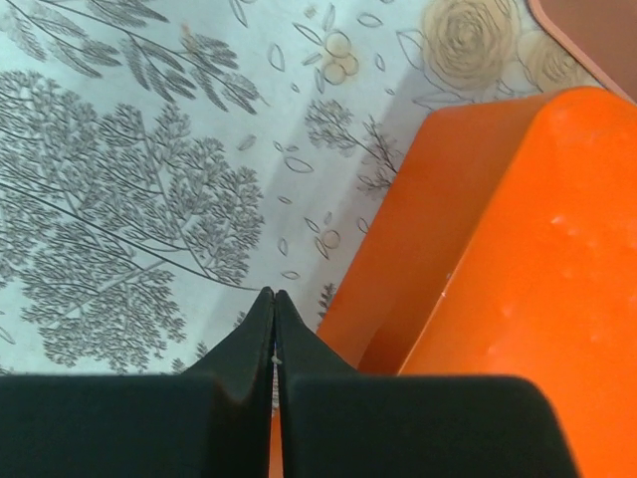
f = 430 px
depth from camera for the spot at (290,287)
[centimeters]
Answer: I'd estimate 17.2 cm.
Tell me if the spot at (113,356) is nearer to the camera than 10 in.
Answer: yep
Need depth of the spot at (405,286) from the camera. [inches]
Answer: Approximately 5.1 in.
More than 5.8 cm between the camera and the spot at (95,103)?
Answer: yep
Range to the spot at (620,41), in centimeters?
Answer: Roughly 16.1 cm from the viewpoint.
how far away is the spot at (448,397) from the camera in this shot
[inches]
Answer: Approximately 1.3 in.
